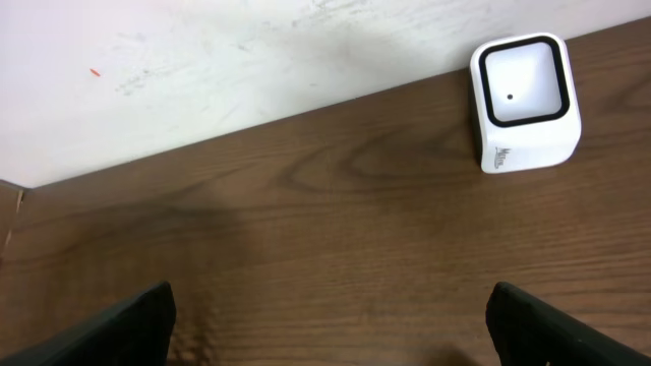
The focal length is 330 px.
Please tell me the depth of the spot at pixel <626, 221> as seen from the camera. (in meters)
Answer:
0.32 metres
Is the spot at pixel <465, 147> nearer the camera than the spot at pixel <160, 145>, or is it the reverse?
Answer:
the spot at pixel <465, 147>
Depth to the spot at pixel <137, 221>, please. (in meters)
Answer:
0.50 metres
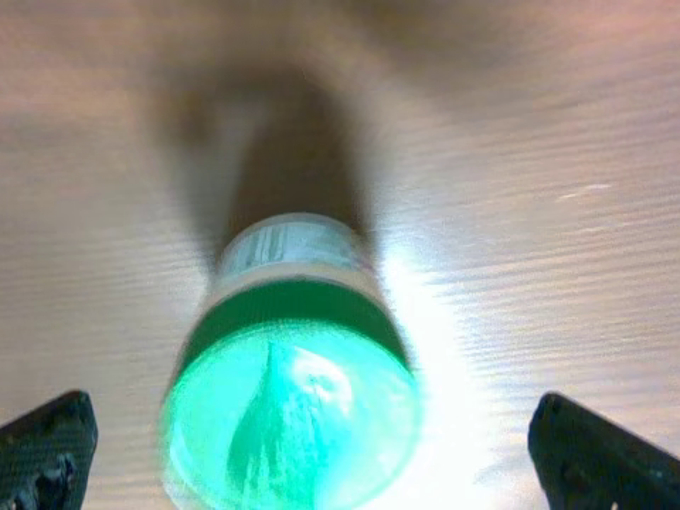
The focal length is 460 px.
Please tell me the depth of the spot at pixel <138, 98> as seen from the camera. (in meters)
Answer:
0.17 metres
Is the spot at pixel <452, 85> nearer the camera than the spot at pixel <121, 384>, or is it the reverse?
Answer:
the spot at pixel <452, 85>
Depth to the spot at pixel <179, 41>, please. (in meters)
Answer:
0.16 metres
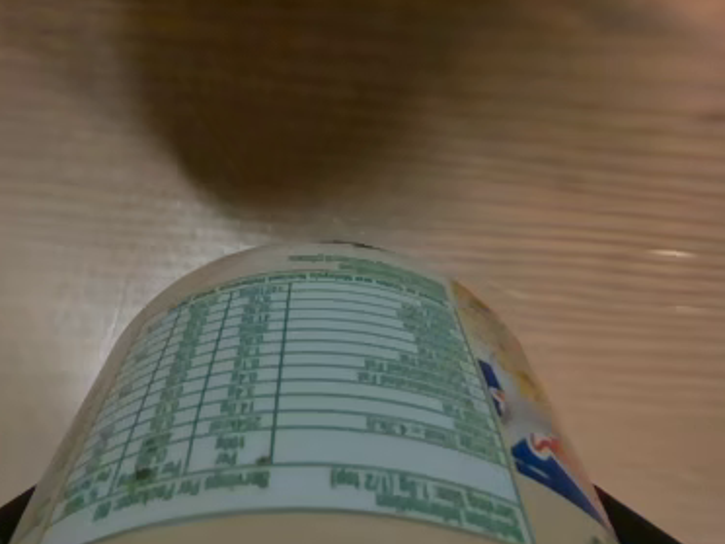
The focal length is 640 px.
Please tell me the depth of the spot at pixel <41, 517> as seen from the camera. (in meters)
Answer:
0.06 metres
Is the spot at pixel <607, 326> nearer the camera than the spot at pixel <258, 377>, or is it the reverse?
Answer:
the spot at pixel <258, 377>
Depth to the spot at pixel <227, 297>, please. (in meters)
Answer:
0.08 metres
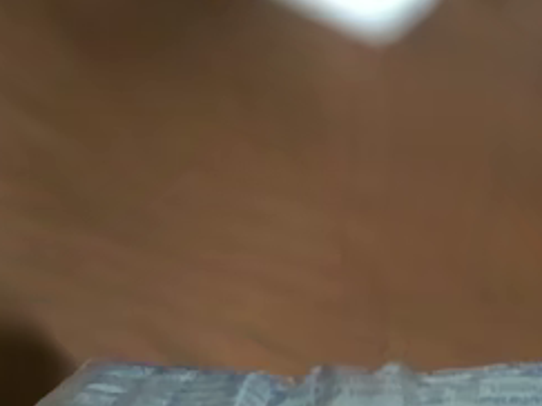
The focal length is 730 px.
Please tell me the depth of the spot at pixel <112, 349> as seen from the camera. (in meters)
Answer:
0.32 metres
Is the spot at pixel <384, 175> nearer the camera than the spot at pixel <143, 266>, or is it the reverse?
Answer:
the spot at pixel <143, 266>
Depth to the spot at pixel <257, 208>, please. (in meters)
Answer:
0.35 metres
